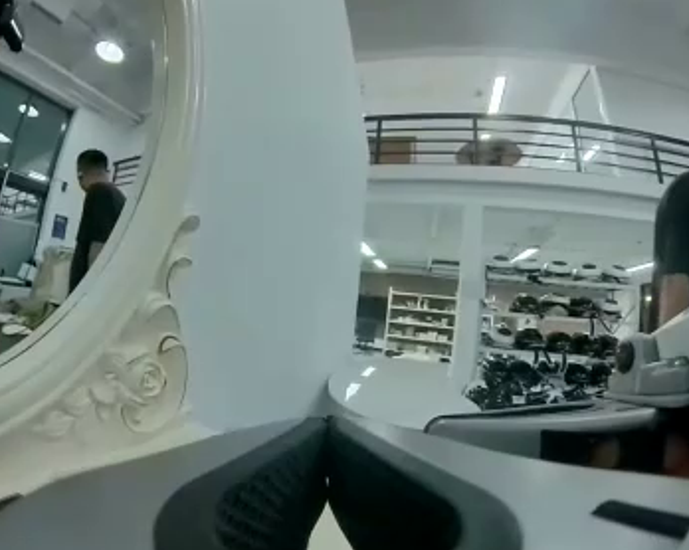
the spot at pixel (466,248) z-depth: 3.40 m
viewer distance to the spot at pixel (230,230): 0.52 m
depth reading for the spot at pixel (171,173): 0.36 m
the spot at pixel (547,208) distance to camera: 3.27 m
